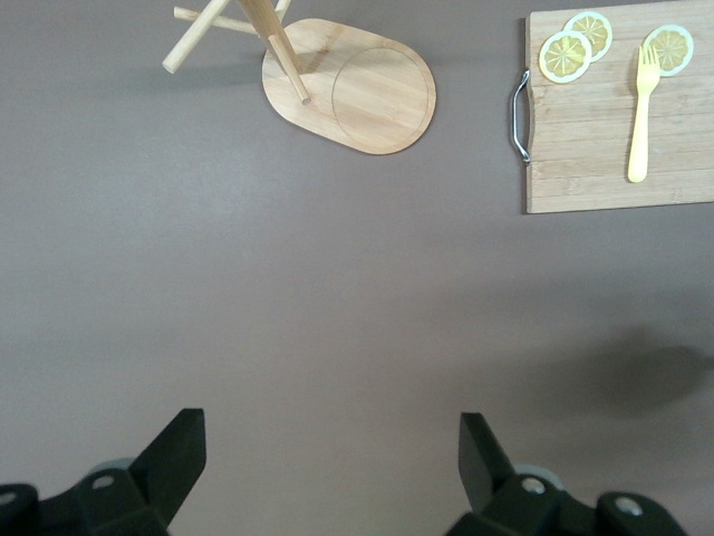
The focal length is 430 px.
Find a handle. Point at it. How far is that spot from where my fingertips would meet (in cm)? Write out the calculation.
Where the fingertips would meet: pixel (333, 436), depth: about 16.4 cm
Handle: pixel (640, 144), depth: about 52.8 cm
Ahead = object depth - fingertip depth = 52.8 - 16.4 = 36.4 cm
Right of the fingertips: about 35.6 cm
Down from the fingertips: about -22.0 cm
Distance = sqrt(ahead^2 + right^2 + down^2) = sqrt(36.4^2 + 35.6^2 + (-22.0)^2) = 55.5 cm
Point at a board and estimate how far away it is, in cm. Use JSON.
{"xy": [581, 117], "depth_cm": 52.9}
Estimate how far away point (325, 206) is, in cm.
56.6
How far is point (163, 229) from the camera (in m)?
0.572
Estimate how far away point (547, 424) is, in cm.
61.1
